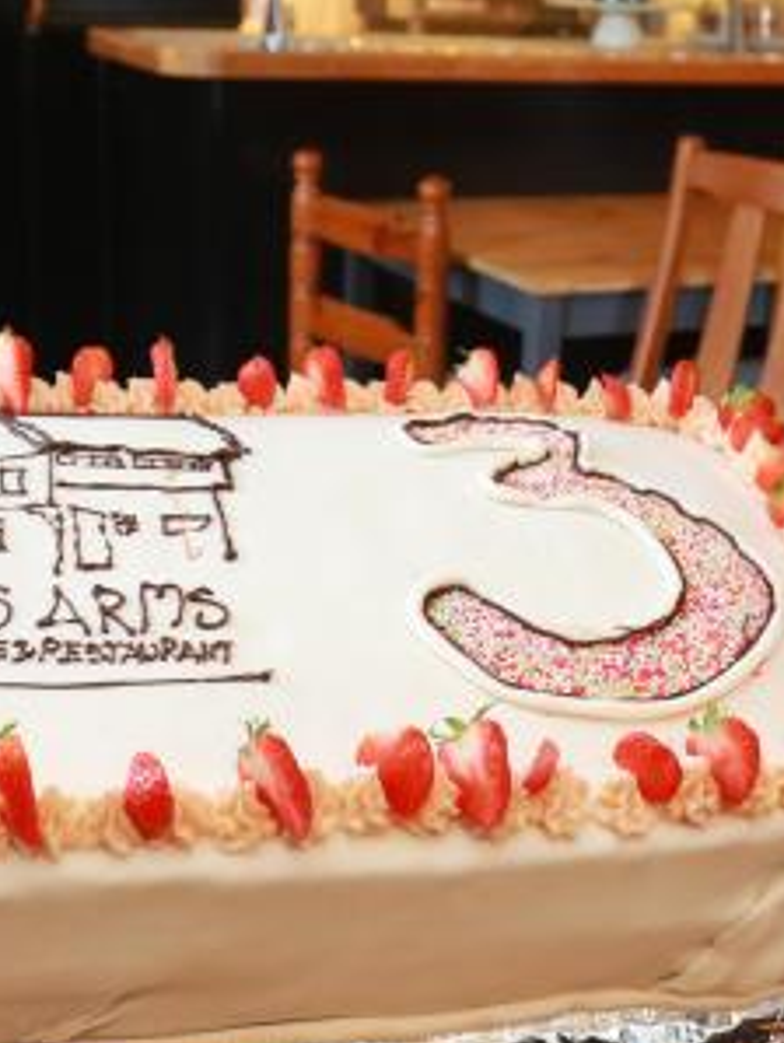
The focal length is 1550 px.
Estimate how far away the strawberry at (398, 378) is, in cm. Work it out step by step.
Edges: (402, 348), (397, 408)
Actual size: about 5.5 cm
Size in pixels = sqrt((402 - 397)^2 + (408 - 348)^2) = 60 px
Distance = focal length * actual size / size in pixels = 1550 * 5.5 / 60 = 142.1 cm
